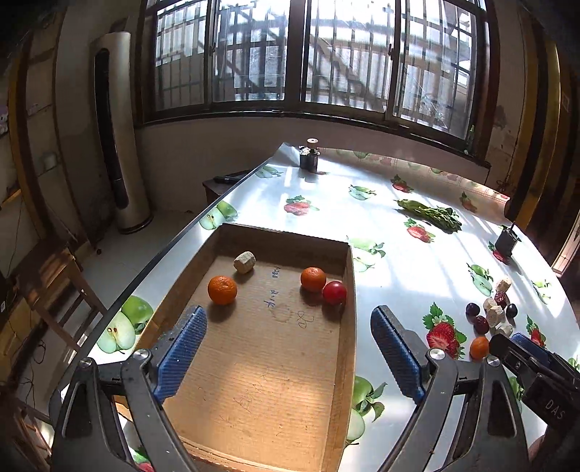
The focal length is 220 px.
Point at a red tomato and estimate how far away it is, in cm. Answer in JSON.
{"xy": [335, 292], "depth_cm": 26.1}
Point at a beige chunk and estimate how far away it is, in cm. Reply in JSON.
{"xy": [244, 263], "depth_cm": 29.5}
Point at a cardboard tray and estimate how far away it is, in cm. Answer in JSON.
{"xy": [264, 395], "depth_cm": 17.9}
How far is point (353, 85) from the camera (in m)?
1.10
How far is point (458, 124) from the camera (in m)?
1.00
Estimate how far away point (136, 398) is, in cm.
4.5
